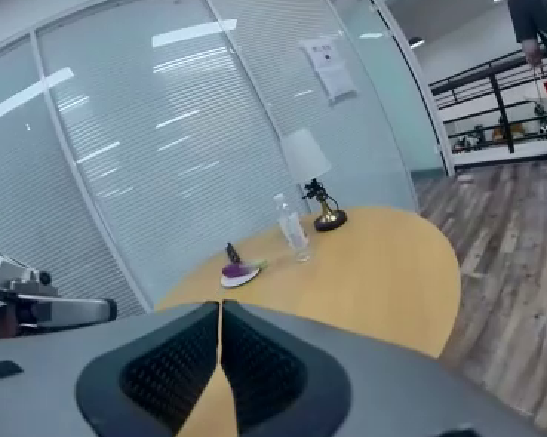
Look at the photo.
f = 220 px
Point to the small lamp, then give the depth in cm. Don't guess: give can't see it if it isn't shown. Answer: <312, 174>, 79.4 centimetres
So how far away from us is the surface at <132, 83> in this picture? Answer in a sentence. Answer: By my estimate, the surface at <132, 83> is 90.3 centimetres from the camera.
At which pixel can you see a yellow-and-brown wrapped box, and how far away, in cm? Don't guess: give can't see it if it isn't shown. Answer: can't see it
